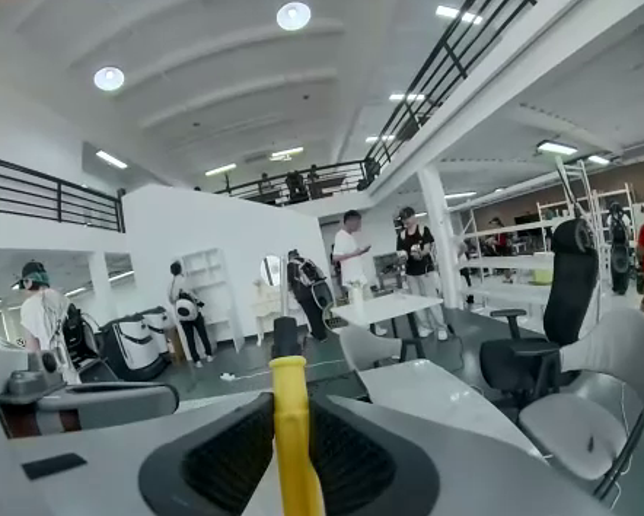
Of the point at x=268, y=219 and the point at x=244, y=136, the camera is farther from the point at x=244, y=136.
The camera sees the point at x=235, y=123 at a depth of 21 ft.
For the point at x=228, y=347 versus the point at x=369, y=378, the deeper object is the point at x=228, y=347.
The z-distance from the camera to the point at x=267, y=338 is 13 ft.
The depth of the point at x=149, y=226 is 12 ft.
